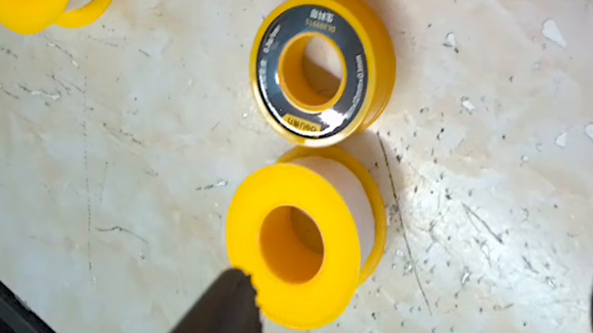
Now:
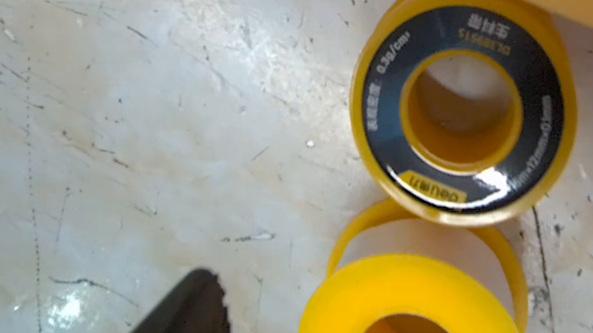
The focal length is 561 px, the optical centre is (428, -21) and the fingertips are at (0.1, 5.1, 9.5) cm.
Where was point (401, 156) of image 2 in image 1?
[281, 105]
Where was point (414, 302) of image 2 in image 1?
[289, 197]
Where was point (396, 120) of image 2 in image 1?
[276, 81]
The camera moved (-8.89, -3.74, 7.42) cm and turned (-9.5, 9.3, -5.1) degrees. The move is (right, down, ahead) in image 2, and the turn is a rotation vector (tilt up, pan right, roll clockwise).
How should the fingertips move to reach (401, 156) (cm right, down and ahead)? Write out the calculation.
Match in image 1: (281, 105)
Lens distortion: small
Corrected for the turn = (281, 105) rotated by (9.5, -9.3, 5.1) degrees = (176, -4)
Shift in x = 176 − 401 = -225 px
Pixels from centre = 176 − 428 = -252 px
Depth = (focal length × move right − pixels from centre × move ahead) / shift = (561 × (-8.89) − (-252) × 7.42) / (-225) = (-4987.29 − (-1869.84)) / (-225) = -3117.45 / (-225) = 13.9 cm
Right of the camera ≈ -0.7 cm
Down from the camera ≈ 4.1 cm
Offset = (right, down, depth) − fingertips = (-0.7, 4.1, 13.9) − (0.1, 5.1, 9.5) = (-0.8, -1.0, 4.4) cm
Between the fingers? no
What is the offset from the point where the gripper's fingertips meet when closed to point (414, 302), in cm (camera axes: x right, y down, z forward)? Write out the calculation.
Match in image 1: (289, 197)
Lens distortion: small
Corrected for the turn = (289, 197) rotated by (9.5, -9.3, 5.1) degrees = (181, 87)
Shift in x = 181 − 414 = -233 px
Pixels from centre = 181 − 428 = -247 px
Depth = (focal length × move right − pixels from centre × move ahead) / shift = (561 × (-8.89) − (-247) × 7.42) / (-233) = (-4987.29 − (-1832.74)) / (-233) = -3154.55 / (-233) = 13.5 cm
Right of the camera ≈ -0.3 cm
Down from the camera ≈ 7.2 cm
Offset = (right, down, depth) − fingertips = (-0.3, 7.2, 13.5) − (0.1, 5.1, 9.5) = (-0.4, 2.1, 4.0) cm
Between the fingers? no
